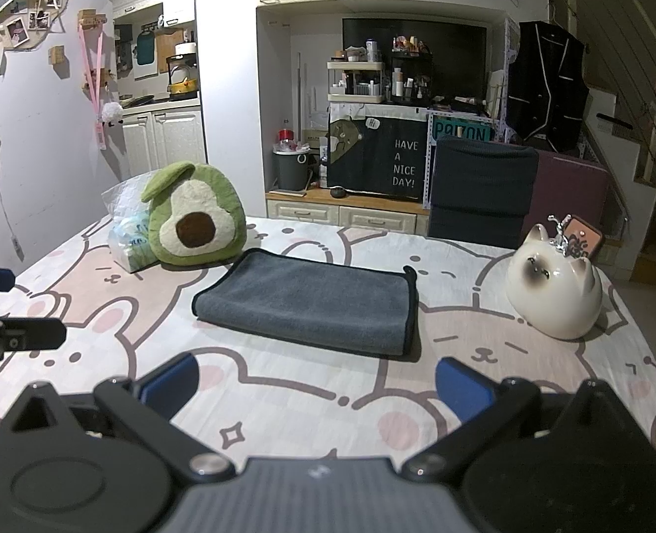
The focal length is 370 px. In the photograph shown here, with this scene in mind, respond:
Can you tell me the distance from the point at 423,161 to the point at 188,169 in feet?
5.799

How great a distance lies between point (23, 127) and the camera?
0.761 meters

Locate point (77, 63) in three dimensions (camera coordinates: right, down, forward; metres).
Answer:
(-0.832, -0.688, 0.879)

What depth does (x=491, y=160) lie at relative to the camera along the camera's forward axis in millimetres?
1154

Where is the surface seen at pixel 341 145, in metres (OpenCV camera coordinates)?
(0.087, -0.756, 2.222)

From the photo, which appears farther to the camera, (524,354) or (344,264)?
(344,264)

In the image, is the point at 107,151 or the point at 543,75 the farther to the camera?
the point at 543,75

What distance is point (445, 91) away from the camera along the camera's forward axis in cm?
213.6

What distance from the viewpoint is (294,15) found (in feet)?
6.774

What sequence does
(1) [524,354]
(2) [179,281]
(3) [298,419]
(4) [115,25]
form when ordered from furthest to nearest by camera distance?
1. (4) [115,25]
2. (2) [179,281]
3. (1) [524,354]
4. (3) [298,419]

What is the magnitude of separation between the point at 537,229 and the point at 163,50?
10.332ft

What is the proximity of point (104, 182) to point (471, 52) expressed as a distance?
2225mm

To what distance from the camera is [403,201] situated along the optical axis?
7.432 feet

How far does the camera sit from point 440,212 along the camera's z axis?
1294 mm

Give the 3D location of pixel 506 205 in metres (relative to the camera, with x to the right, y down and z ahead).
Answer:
(0.651, -0.226, 1.221)

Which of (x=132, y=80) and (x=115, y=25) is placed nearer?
(x=115, y=25)

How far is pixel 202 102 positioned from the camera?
2.185 meters

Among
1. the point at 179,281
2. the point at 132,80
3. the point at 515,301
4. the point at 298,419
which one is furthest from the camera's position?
the point at 132,80

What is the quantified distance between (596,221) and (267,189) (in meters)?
2.081

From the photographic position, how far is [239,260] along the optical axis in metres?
0.603

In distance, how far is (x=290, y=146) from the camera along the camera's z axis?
2340mm

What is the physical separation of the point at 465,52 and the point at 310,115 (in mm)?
1192

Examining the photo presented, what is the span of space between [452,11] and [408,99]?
64.1 centimetres
